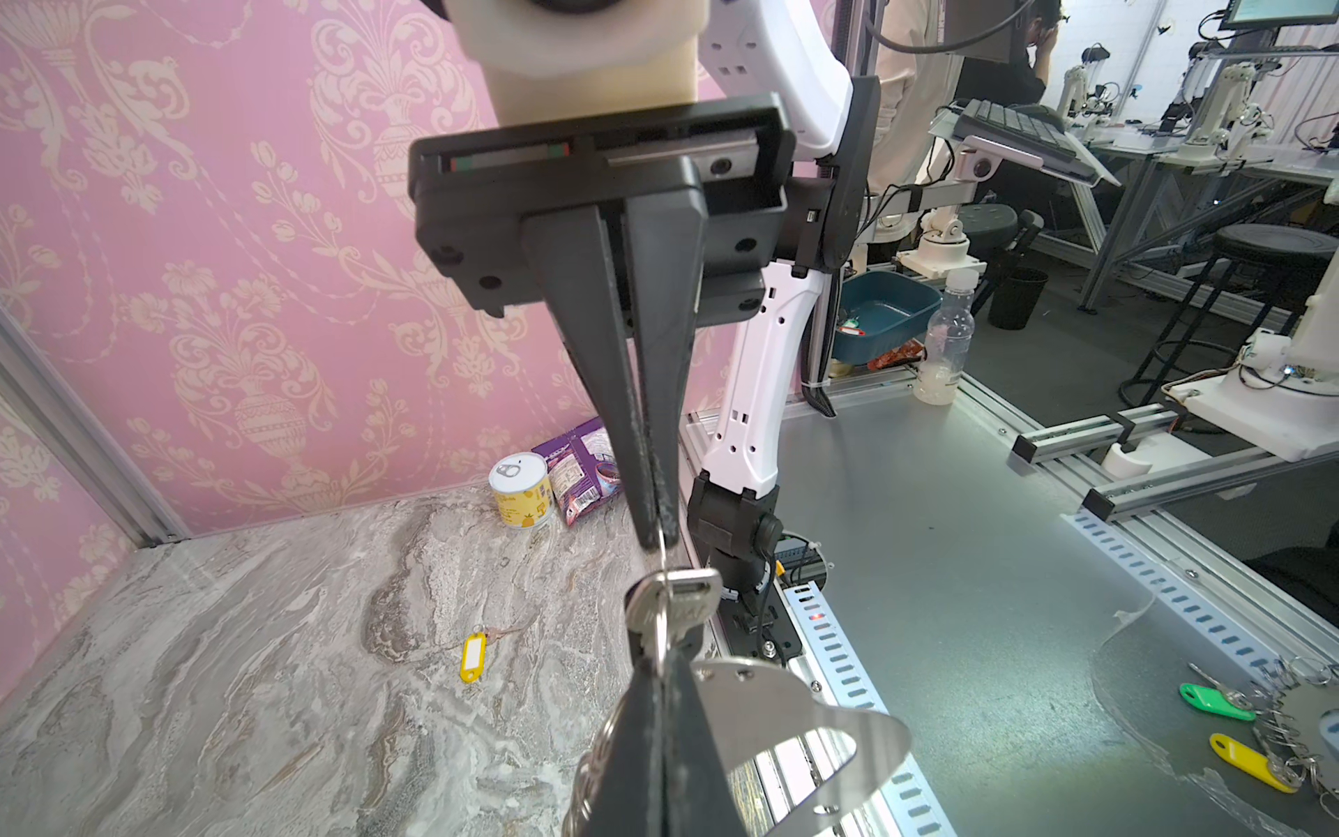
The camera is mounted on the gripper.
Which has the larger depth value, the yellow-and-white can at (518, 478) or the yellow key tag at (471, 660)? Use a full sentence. Of the yellow-and-white can at (518, 478) and the yellow key tag at (471, 660), the one with the larger depth is the yellow-and-white can.
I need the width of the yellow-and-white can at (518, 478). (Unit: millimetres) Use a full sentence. The breadth of the yellow-and-white can at (518, 478) is about 69 millimetres.
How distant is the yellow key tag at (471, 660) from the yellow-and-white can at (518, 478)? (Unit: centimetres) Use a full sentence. distance from the yellow-and-white can at (518, 478) to the yellow key tag at (471, 660) is roughly 20.6 centimetres
